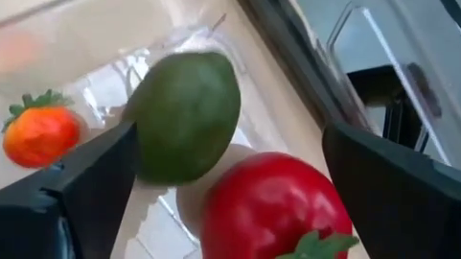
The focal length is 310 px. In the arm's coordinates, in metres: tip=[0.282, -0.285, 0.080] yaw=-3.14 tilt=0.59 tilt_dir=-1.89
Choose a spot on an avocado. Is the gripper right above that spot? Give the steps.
Avocado: pixel (182, 116)
Going straight down, the gripper lands at: (211, 141)
Offset right in the picture ≈ -0.013 m
Offset up in the picture ≈ 0.009 m
Picture right, in the arm's axes = (cos(yaw), sin(yaw)) = (cos(-3.14), sin(-3.14)) = (-1.000, -0.002)
Picture up, in the arm's axes = (-sin(yaw), cos(yaw)) = (0.002, -1.000)
Move = offset right · picture right + offset up · picture up = -0.013 · (-1.000, -0.002) + 0.009 · (0.002, -1.000) = (0.013, -0.009) m
Target = tip + move = (0.282, -0.285) + (0.013, -0.009) = (0.295, -0.294) m
Distance to move = √(0.013² + (-0.009)²) = 0.016 m
Lined up (within 0.02 m)? 0.016 < 0.02, so yes
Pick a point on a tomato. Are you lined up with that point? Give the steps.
Tomato: pixel (269, 207)
Going straight down, the gripper lands at: (211, 141)
Offset right in the picture ≈ 0.020 m
Offset up in the picture ≈ -0.025 m
Picture right, in the arm's axes = (cos(yaw), sin(yaw)) = (cos(-3.14), sin(-3.14)) = (-1.000, -0.002)
Picture up, in the arm's axes = (-sin(yaw), cos(yaw)) = (0.002, -1.000)
Move = offset right · picture right + offset up · picture up = 0.020 · (-1.000, -0.002) + (-0.025) · (0.002, -1.000) = (-0.020, 0.025) m
Target = tip + move = (0.282, -0.285) + (-0.020, 0.025) = (0.262, -0.260) m
Distance to move = √((-0.020)² + 0.025²) = 0.032 m
Lined up (within 0.02 m)? 0.032 ≥ 0.02, so no
